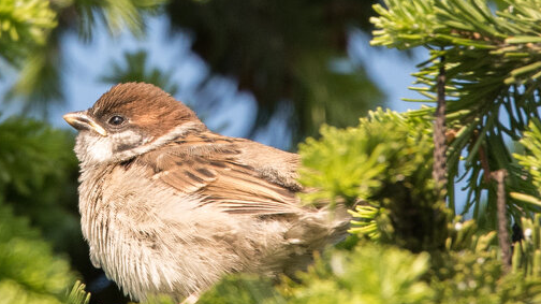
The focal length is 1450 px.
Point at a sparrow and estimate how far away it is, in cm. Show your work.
Position in the image: (188, 199)
Opposite edges: (75, 152), (322, 247)
Apparent size = sqrt((322 - 75)^2 + (247 - 152)^2) = 265 px
Physical size: about 9.8 cm
Depth = focal length * physical size / apparent size = 1450 * 9.8 / 265 = 53.6 cm
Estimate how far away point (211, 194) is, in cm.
52.7
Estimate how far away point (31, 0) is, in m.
0.459
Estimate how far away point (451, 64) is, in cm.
38.7
